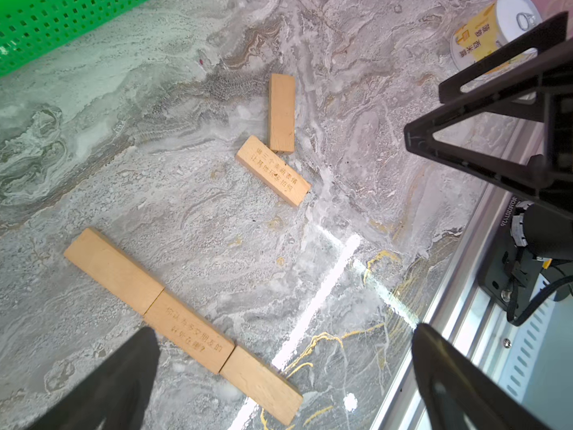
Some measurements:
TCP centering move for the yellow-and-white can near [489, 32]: 23.8 centimetres to the right, 9.2 centimetres up
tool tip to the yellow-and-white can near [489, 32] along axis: 29.4 centimetres
